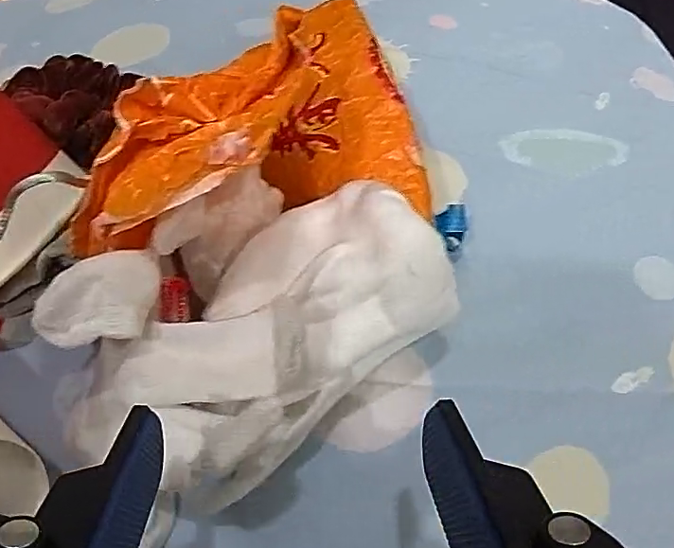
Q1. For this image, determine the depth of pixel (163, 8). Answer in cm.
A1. approx. 34.9 cm

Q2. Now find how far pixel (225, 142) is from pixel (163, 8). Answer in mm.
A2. approx. 275 mm

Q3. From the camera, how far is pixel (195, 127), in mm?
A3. approx. 144 mm

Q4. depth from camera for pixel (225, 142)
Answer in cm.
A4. approx. 13.2 cm

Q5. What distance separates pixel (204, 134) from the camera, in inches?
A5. approx. 5.5 in

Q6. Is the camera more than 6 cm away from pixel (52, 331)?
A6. yes

